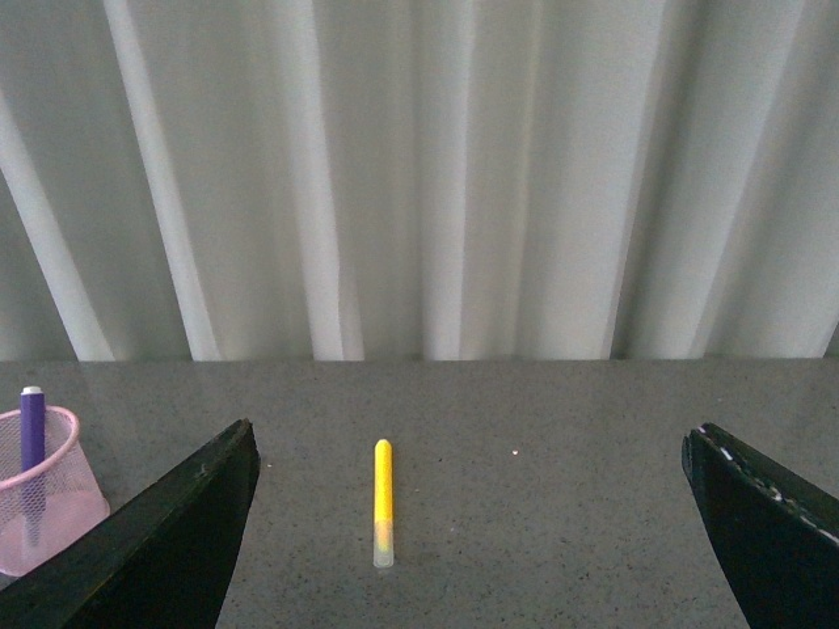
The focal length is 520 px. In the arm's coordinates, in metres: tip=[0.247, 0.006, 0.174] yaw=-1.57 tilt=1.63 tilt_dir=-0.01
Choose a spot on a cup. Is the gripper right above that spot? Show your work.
Cup: at (42, 509)
Where the gripper would land: below the image
Gap right in the image ≈ -0.281 m
Gap up in the image ≈ 0.187 m
Image right, in the arm's axes = (cos(yaw), sin(yaw)) = (cos(-1.57), sin(-1.57)) = (0.001, -1.000)
Image up, in the arm's axes = (-sin(yaw), cos(yaw)) = (1.000, 0.001)
Move = gap right · image right + gap up · image up = -0.281 · (0.001, -1.000) + 0.187 · (1.000, 0.001) = (0.187, 0.281) m
Target = tip + move = (0.247, 0.006) + (0.187, 0.281) = (0.434, 0.287) m
Length of the move = √(0.187² + 0.281²) = 0.338 m
Lined up (within 0.02 m)? 0.338 ≥ 0.02, so no
